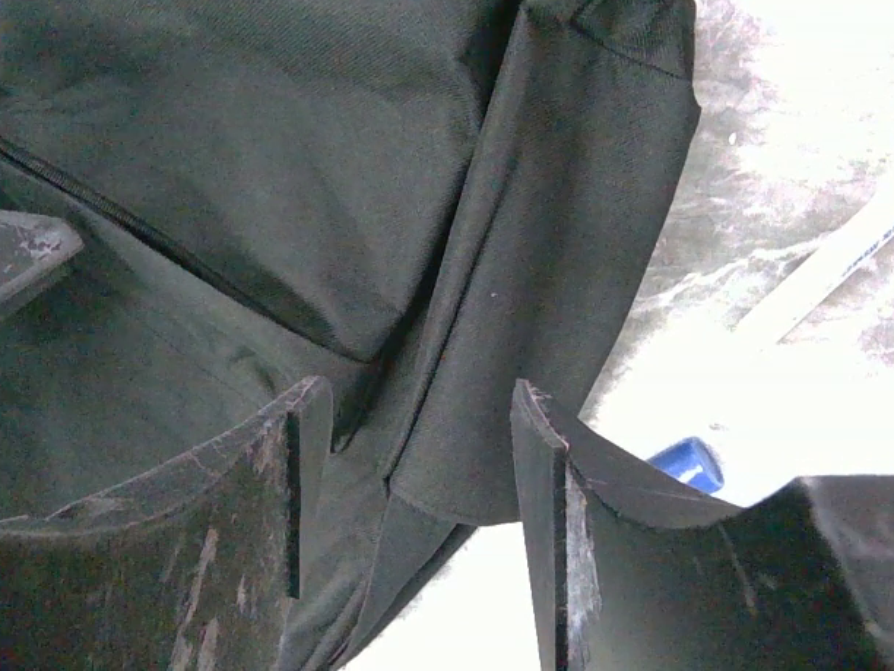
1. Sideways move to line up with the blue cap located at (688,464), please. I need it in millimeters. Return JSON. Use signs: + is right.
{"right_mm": 91}
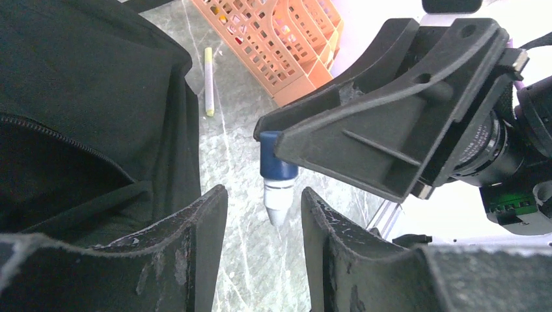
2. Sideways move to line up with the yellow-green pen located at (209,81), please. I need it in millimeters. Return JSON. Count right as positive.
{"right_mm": -100}
